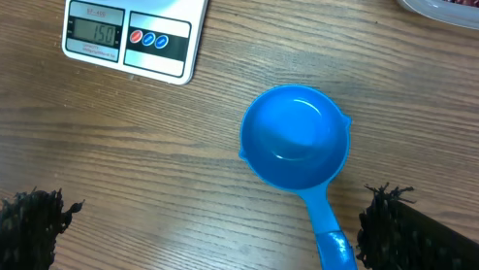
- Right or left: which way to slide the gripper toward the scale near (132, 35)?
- Left.
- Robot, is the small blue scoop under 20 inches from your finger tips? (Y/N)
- Y.
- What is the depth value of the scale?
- Approx. 12.8 inches.
